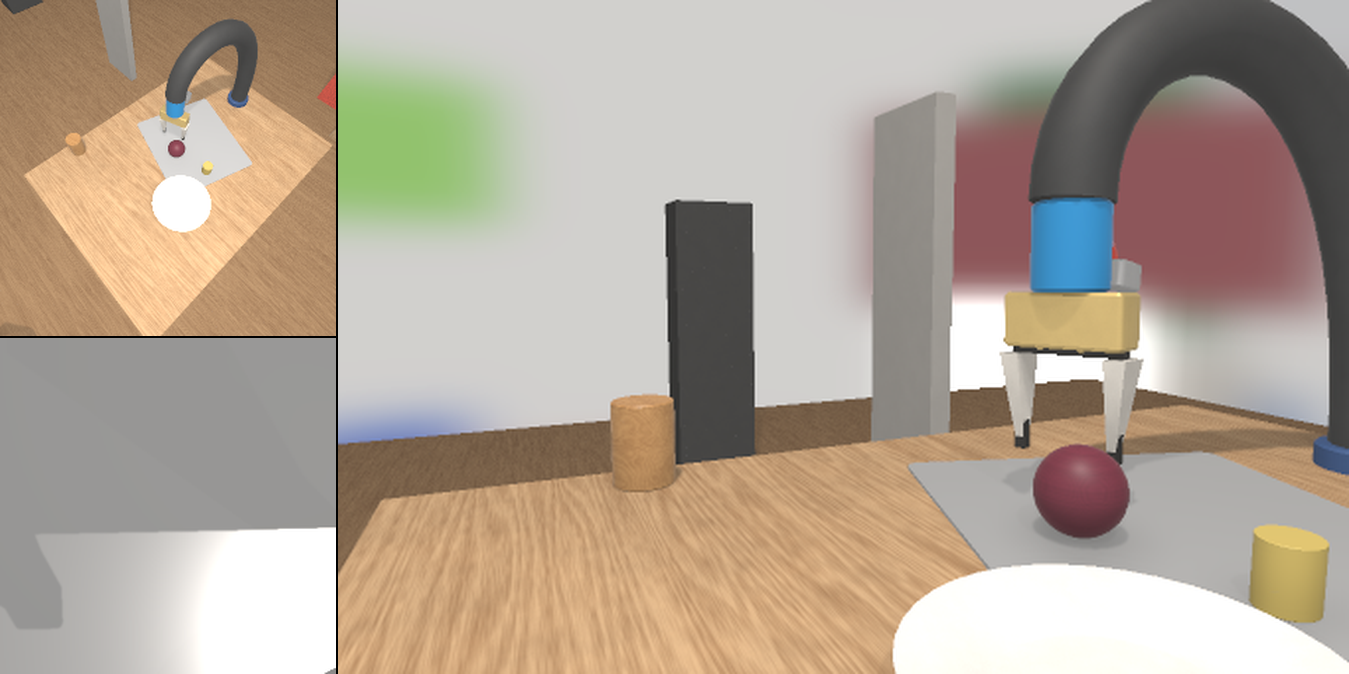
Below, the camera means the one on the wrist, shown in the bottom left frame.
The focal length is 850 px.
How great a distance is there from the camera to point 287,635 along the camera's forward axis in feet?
0.59

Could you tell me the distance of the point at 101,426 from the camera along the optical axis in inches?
6.89

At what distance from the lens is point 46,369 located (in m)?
0.17

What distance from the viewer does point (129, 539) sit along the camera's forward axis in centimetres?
17.8

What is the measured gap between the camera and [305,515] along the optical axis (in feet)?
0.57

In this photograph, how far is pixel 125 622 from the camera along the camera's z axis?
7.15 inches
